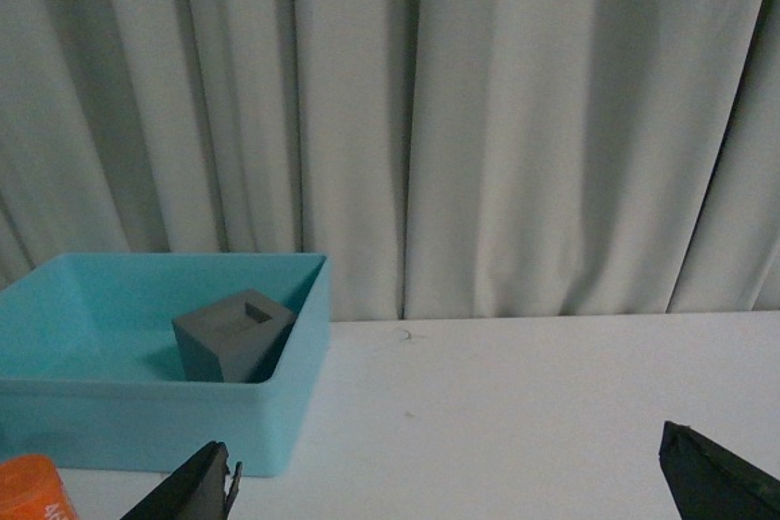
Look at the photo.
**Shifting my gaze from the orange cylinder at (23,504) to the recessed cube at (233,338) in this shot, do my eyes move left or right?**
right

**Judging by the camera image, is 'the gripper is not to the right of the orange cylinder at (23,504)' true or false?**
false

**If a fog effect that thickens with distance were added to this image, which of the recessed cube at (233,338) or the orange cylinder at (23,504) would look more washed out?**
the recessed cube

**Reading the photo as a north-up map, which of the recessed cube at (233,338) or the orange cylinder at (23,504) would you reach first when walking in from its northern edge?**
the recessed cube

